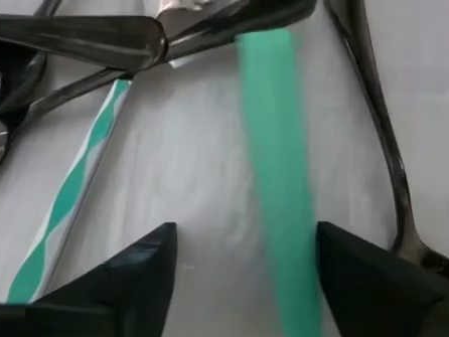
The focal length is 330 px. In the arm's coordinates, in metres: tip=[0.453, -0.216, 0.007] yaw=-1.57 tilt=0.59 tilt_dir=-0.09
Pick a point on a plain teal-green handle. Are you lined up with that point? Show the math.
Plain teal-green handle: pixel (276, 181)
Spot straight below the gripper: (243, 240)
Gap right in the image: about 0.010 m
Gap up in the image: about 0.019 m
Image right, in the arm's axes = (cos(yaw), sin(yaw)) = (cos(-1.57), sin(-1.57)) = (0.001, -1.000)
Image up, in the arm's axes = (-sin(yaw), cos(yaw)) = (1.000, 0.001)
Move = gap right * image right + gap up * image up = 0.010 * (0.001, -1.000) + 0.019 * (1.000, 0.001) = (0.019, -0.010) m
Target = tip + move = (0.453, -0.216) + (0.019, -0.010) = (0.472, -0.226) m
Distance to move = sqrt(0.019^2 + (-0.010)^2) = 0.021 m
Lined up (within 0.02 m)? 0.021 >= 0.02, so no
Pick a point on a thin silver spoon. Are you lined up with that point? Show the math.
Thin silver spoon: pixel (388, 160)
Spot straight below the gripper: (243, 240)
Gap right in the image: about 0.050 m
Gap up in the image: about 0.027 m
Image right, in the arm's axes = (cos(yaw), sin(yaw)) = (cos(-1.57), sin(-1.57)) = (0.001, -1.000)
Image up, in the arm's axes = (-sin(yaw), cos(yaw)) = (1.000, 0.001)
Move = gap right * image right + gap up * image up = 0.050 * (0.001, -1.000) + 0.027 * (1.000, 0.001) = (0.027, -0.050) m
Target = tip + move = (0.453, -0.216) + (0.027, -0.050) = (0.480, -0.266) m
Distance to move = sqrt(0.027^2 + (-0.050)^2) = 0.057 m
Lined up (within 0.02 m)? 0.057 >= 0.02, so no
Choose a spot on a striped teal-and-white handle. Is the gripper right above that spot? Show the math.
Striped teal-and-white handle: pixel (75, 191)
Spot straight below the gripper: (243, 240)
Gap right in the image: about -0.056 m
Gap up in the image: about 0.016 m
Image right, in the arm's axes = (cos(yaw), sin(yaw)) = (cos(-1.57), sin(-1.57)) = (0.001, -1.000)
Image up, in the arm's axes = (-sin(yaw), cos(yaw)) = (1.000, 0.001)
Move = gap right * image right + gap up * image up = -0.056 * (0.001, -1.000) + 0.016 * (1.000, 0.001) = (0.016, 0.056) m
Target = tip + move = (0.453, -0.216) + (0.016, 0.056) = (0.469, -0.160) m
Distance to move = sqrt(0.016^2 + 0.056^2) = 0.058 m
Lined up (within 0.02 m)? 0.058 >= 0.02, so no
